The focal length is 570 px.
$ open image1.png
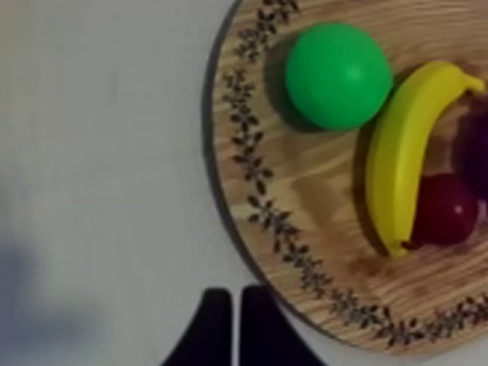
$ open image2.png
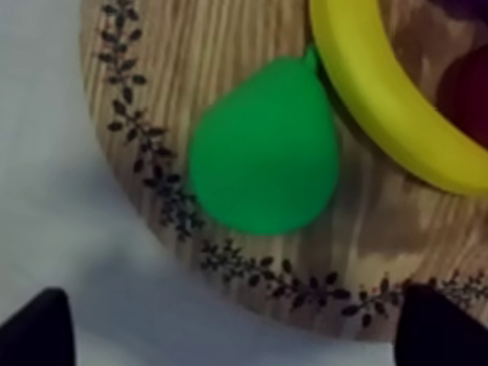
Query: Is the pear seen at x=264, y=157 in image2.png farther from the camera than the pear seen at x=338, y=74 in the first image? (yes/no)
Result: no
